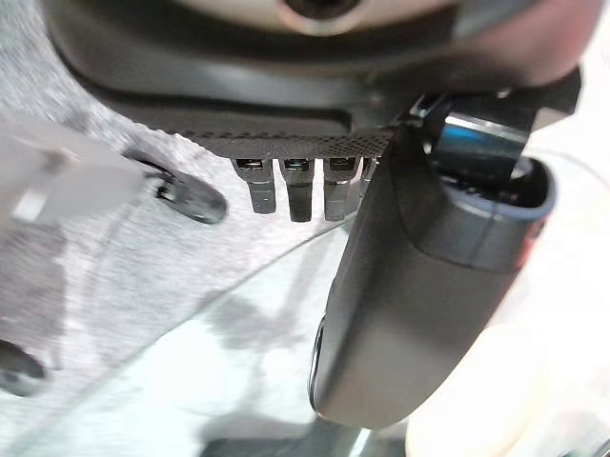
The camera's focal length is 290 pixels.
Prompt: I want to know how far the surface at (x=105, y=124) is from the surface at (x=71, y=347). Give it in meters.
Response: approx 0.434 m

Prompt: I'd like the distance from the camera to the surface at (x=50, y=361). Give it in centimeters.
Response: Around 56.4 cm.

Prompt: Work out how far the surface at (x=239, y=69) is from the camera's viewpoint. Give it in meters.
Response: 0.047 m, roughly.

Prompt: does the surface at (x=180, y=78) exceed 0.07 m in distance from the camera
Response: No

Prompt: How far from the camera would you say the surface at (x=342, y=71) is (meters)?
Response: Looks like 0.047 m.

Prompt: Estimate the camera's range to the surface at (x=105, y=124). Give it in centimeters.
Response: Approximately 51.1 cm.

